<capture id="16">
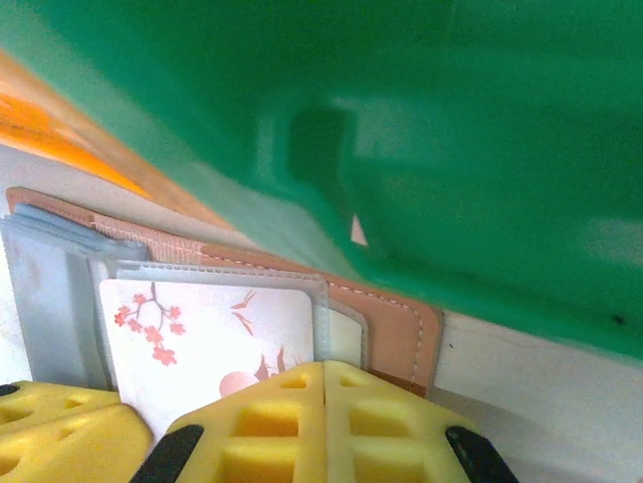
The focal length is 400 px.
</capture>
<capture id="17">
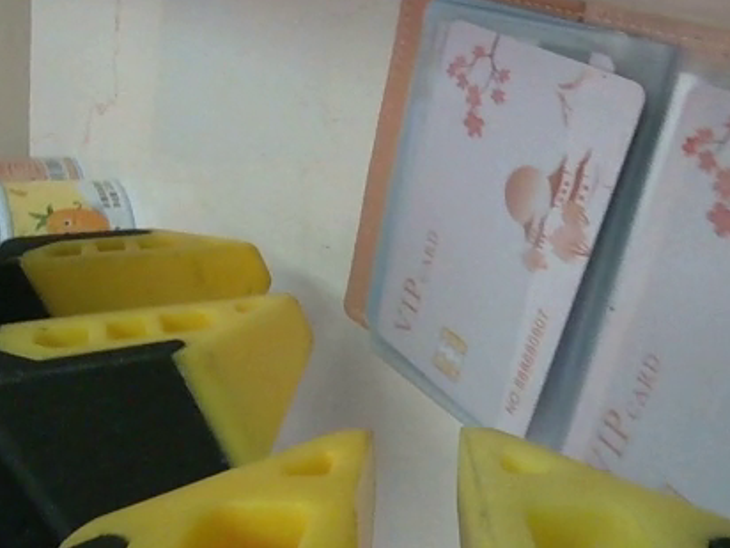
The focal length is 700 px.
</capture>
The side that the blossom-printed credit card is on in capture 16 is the left.
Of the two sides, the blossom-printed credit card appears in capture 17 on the right.
